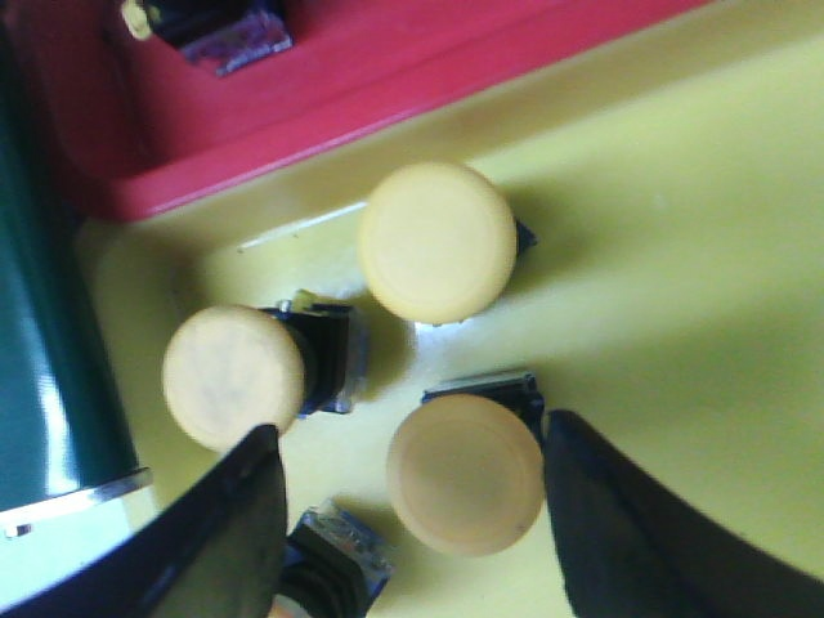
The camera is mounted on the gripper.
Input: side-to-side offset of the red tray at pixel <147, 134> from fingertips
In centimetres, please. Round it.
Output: Left by 11cm
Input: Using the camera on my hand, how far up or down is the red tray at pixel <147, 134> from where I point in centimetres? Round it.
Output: Up by 4cm
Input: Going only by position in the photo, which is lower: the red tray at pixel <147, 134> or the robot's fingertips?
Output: The robot's fingertips
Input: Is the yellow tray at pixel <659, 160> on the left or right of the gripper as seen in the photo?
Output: Right
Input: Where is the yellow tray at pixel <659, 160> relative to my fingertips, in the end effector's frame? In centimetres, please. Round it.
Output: Right by 8cm / up by 4cm / forward by 12cm
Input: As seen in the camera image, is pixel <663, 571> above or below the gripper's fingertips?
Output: Below
